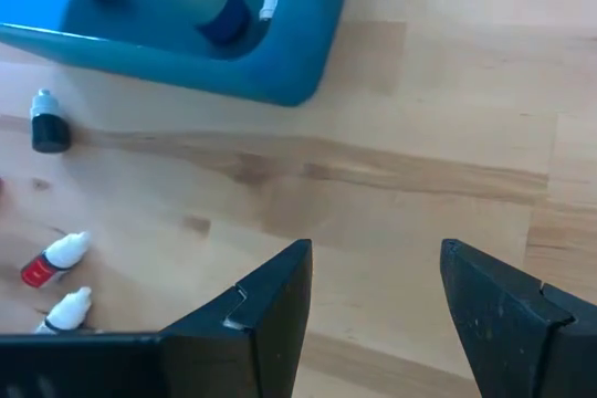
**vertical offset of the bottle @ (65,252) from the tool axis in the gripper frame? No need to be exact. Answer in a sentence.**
Shift 6 cm down.

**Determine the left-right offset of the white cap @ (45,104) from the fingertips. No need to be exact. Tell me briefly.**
From here, 23 cm left.

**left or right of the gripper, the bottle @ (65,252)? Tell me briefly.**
Should be left.

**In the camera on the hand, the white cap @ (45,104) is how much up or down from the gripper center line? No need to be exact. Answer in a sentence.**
That's 3 cm up, gripper frame.

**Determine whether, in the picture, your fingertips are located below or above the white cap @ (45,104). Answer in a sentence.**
The fingertips appear below the white cap @ (45,104) in the picture.

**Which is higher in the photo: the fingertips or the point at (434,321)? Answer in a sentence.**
The fingertips are higher in the photo.

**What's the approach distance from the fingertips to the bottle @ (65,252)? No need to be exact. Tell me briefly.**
10 cm along the approach axis.

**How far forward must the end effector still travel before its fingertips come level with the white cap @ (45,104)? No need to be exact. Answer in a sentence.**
That'd be 17 cm.

